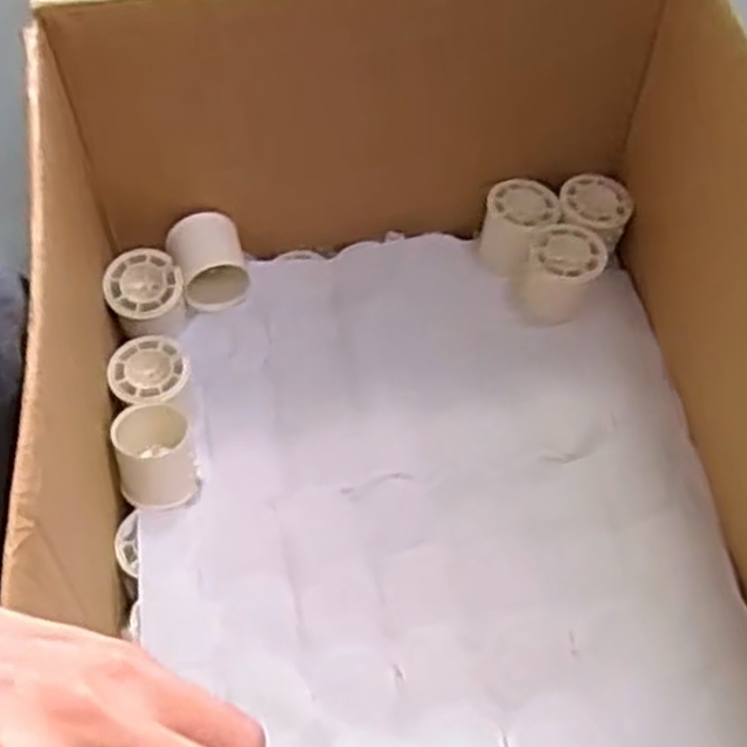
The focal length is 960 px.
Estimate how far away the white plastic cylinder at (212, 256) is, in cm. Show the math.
Edges: (191, 214), (227, 307)
True size ≈ 7.5 cm
Size in pixels = √((227 - 191)² + (307 - 214)²) = 100 px
Depth = focal length × true size / size in pixels = 960 × 7.5 / 100 = 72.0 cm
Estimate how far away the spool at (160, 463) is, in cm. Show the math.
Edges: (157, 404), (157, 510)
True size ≈ 7.1 cm
Size in pixels = 510 - 404 = 106 px
Depth = focal length × true size / size in pixels = 960 × 7.1 / 106 = 64.3 cm
